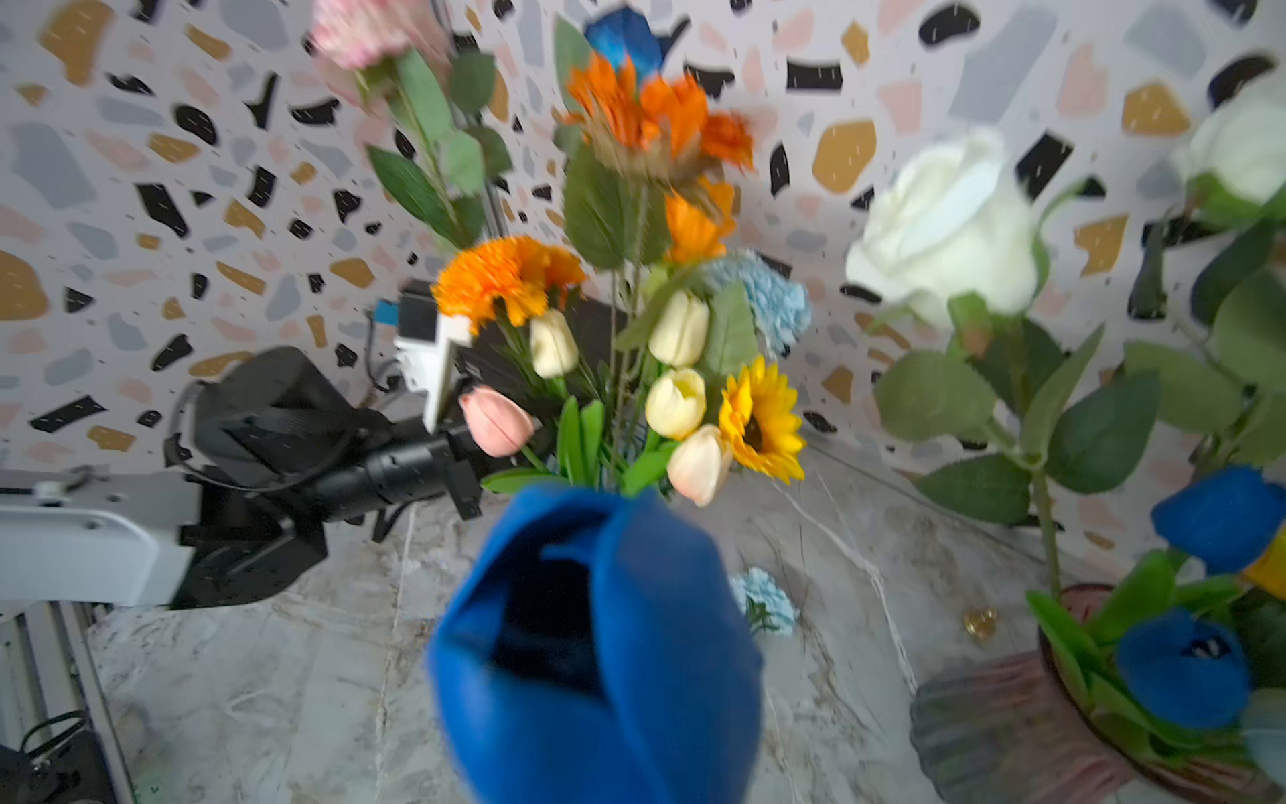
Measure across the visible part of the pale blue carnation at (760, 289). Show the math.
Actual size ≈ 6.1 cm
Endpoints: (729, 253), (800, 336)
Size in the image = √((800 - 729)² + (336 - 253)²) = 109 px
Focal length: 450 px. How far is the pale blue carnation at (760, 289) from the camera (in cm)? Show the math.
Distance = focal length × actual size / size in the image = 450 × 6.1 / 109 = 25.2 cm
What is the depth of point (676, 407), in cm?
26.1
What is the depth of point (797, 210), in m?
0.489
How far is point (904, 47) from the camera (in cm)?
36.0
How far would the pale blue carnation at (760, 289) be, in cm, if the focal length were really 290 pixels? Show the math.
Distance = focal length × actual size / size in the image = 290 × 6.1 / 109 = 16.2 cm
